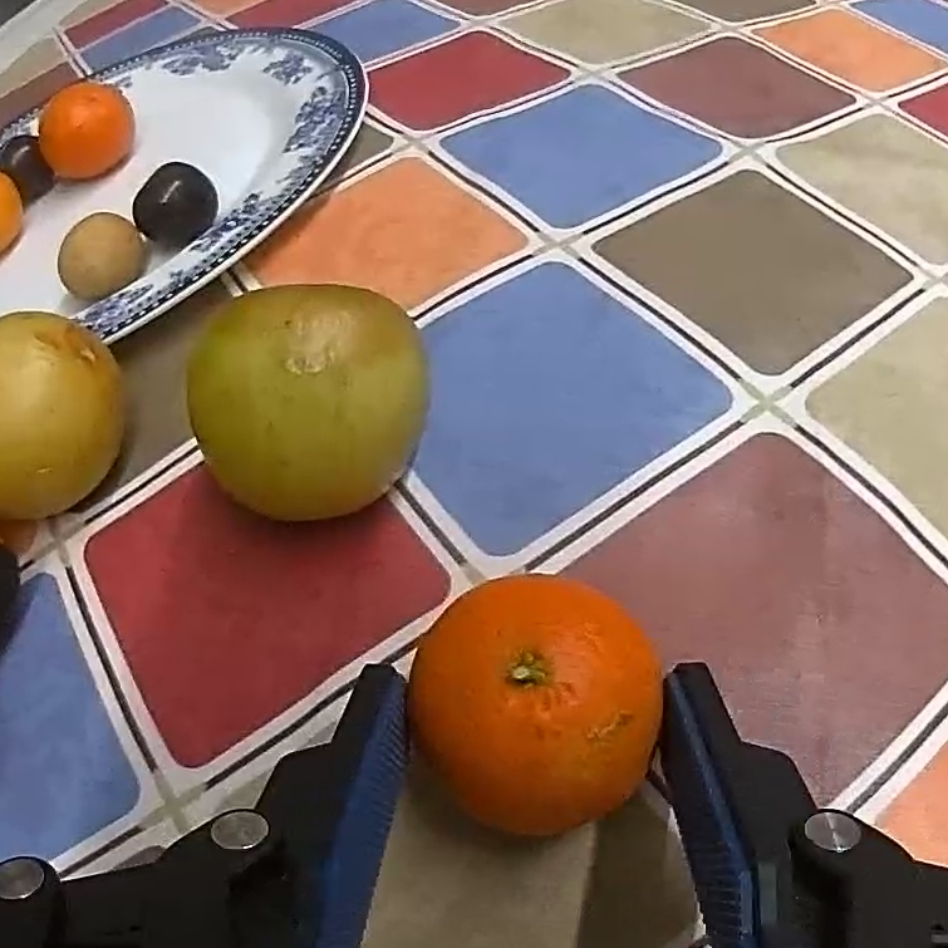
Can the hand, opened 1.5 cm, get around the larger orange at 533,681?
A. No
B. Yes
A. No
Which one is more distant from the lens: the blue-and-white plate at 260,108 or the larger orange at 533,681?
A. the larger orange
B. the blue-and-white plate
B. the blue-and-white plate
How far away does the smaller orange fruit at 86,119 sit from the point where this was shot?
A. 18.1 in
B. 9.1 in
B. 9.1 in
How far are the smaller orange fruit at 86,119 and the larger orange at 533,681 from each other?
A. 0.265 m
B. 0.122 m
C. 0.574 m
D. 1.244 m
A. 0.265 m
